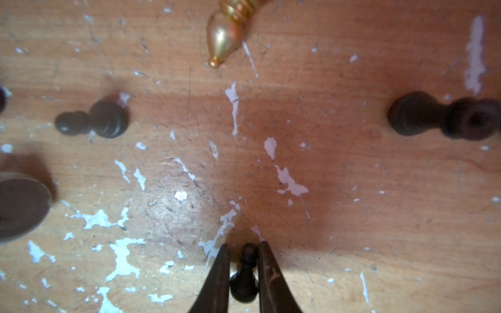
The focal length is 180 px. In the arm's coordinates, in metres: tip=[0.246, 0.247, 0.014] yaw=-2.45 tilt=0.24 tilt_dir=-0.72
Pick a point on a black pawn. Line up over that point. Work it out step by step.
Black pawn: at (244, 285)
Where the gripper would land: (246, 253)
Gap right in the picture ≈ 0.000 m
Gap up in the picture ≈ -0.006 m
Picture right, in the arm's axes = (cos(yaw), sin(yaw)) = (cos(-2.45), sin(-2.45)) = (-0.770, -0.638)
Picture up, in the arm's axes = (-sin(yaw), cos(yaw)) = (0.638, -0.770)
Move = gap right * picture right + gap up * picture up = 0.000 * (-0.770, -0.638) + (-0.006) * (0.638, -0.770) = (-0.004, 0.005) m
Target = tip + move = (0.246, 0.247) + (-0.004, 0.005) = (0.242, 0.252) m
Distance to move = sqrt((-0.004)^2 + 0.005^2) = 0.006 m
Lined up before the move (within 0.02 m)? 0.006 < 0.02, so yes
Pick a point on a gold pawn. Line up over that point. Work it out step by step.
Gold pawn: at (228, 21)
Where the gripper would land: (246, 253)
Gap right in the picture ≈ -0.006 m
Gap up in the picture ≈ 0.100 m
Picture right, in the arm's axes = (cos(yaw), sin(yaw)) = (cos(-2.45), sin(-2.45)) = (-0.770, -0.638)
Picture up, in the arm's axes = (-sin(yaw), cos(yaw)) = (0.638, -0.770)
Move = gap right * picture right + gap up * picture up = -0.006 * (-0.770, -0.638) + 0.100 * (0.638, -0.770) = (0.068, -0.073) m
Target = tip + move = (0.246, 0.247) + (0.068, -0.073) = (0.314, 0.174) m
Distance to move = sqrt(0.068^2 + (-0.073)^2) = 0.100 m
Lined up before the move (within 0.02 m)? 0.100 >= 0.02, so no
